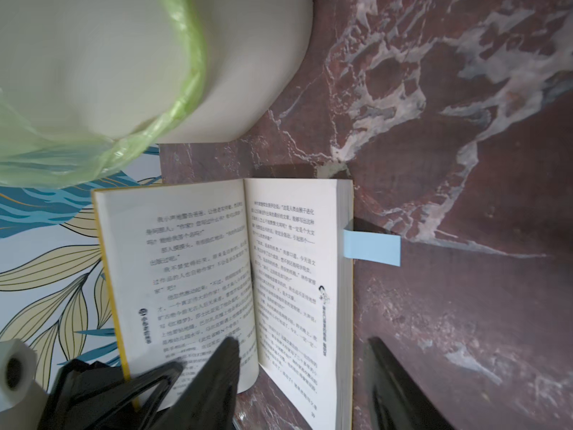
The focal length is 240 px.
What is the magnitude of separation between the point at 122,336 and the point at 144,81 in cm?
18.2

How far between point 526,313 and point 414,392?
0.282ft

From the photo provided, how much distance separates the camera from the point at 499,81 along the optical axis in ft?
0.34

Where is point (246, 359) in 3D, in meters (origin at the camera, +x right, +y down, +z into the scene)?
(-0.043, 0.147, 0.270)

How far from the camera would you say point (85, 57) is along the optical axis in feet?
0.42

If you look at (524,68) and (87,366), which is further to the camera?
(87,366)

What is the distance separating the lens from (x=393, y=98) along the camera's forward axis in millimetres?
141

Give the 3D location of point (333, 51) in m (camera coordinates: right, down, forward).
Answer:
(0.034, -0.110, 0.170)

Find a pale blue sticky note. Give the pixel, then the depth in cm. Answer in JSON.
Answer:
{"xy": [371, 247], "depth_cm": 16.3}

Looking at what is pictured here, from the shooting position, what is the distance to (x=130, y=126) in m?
0.19

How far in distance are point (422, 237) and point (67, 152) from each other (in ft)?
0.83

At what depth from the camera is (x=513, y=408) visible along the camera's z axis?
115 millimetres

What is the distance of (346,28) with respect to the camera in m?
0.16

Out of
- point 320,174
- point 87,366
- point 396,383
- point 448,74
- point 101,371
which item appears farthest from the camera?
point 87,366

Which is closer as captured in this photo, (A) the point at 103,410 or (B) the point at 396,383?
(B) the point at 396,383

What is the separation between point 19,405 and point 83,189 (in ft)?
1.67

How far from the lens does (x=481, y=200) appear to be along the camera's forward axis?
0.11m

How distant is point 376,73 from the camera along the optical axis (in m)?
0.15
